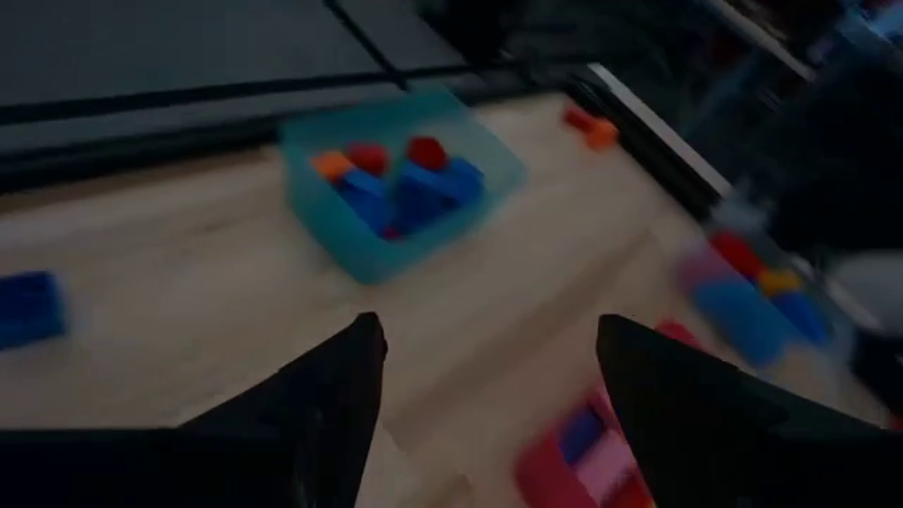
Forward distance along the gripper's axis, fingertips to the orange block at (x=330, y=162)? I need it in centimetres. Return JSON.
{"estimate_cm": 27.6}
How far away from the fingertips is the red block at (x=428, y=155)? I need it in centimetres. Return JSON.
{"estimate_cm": 34.8}
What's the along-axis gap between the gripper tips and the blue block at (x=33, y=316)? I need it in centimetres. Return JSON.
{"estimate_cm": 11.5}
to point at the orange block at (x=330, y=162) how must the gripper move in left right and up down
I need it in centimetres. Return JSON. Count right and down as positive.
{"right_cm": -11.1, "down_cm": -0.2}
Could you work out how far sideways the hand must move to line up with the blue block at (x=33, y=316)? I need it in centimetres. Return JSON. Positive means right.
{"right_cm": -23.2}
